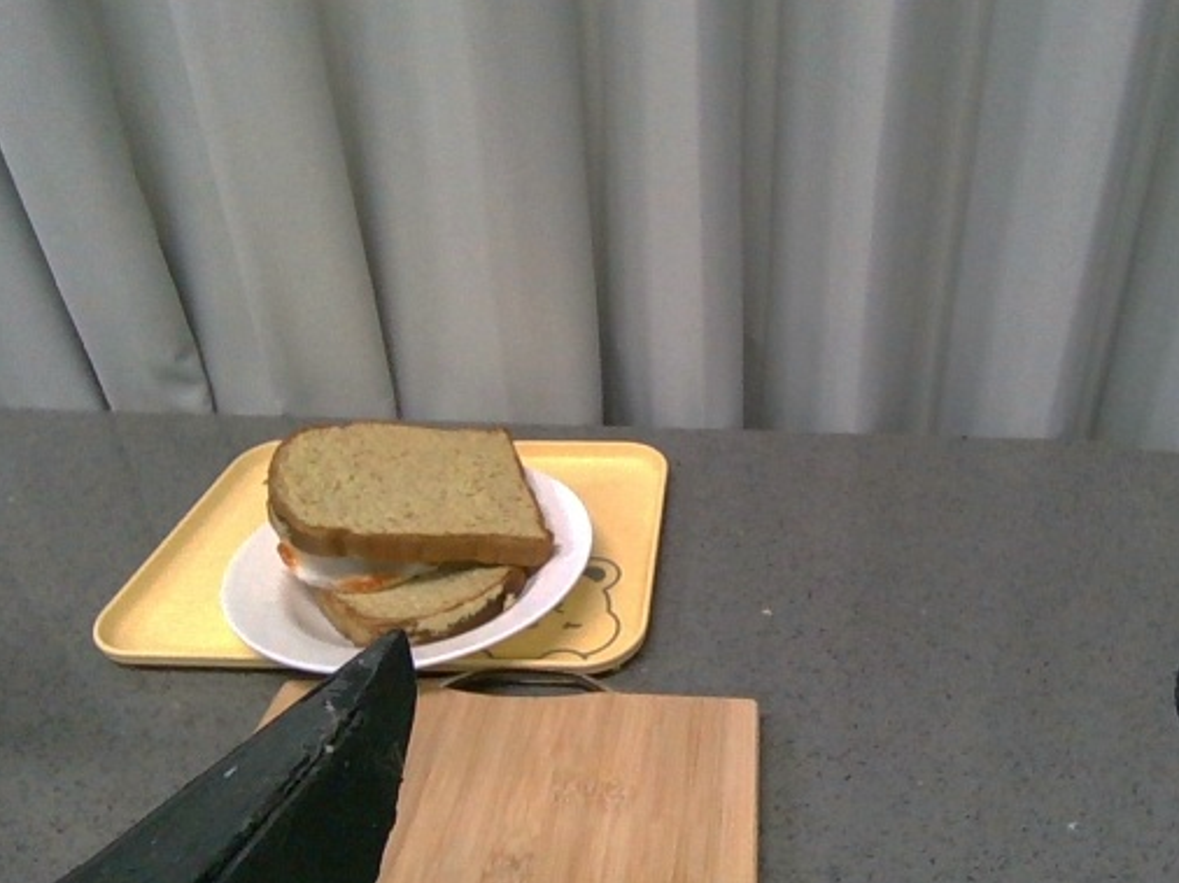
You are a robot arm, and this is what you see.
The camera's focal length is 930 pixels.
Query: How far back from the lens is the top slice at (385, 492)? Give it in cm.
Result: About 49.6 cm.
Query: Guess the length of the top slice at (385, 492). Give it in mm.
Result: 137 mm.
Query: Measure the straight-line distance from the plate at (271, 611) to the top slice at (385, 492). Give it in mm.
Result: 88 mm or so.
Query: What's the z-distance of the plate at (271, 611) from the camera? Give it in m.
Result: Maybe 0.494 m.
